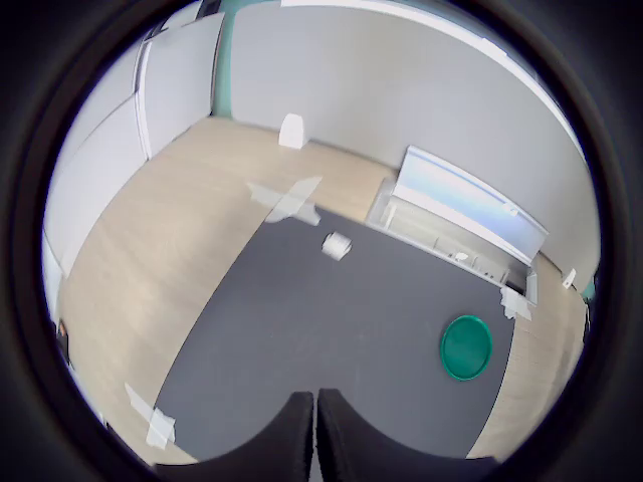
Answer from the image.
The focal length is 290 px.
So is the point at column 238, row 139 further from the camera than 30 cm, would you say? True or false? true
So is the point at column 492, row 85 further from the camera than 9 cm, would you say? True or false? true
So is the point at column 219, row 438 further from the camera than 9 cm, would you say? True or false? true
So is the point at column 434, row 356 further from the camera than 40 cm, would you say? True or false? false
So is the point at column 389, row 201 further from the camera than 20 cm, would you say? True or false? true
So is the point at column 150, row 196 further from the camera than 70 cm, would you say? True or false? false
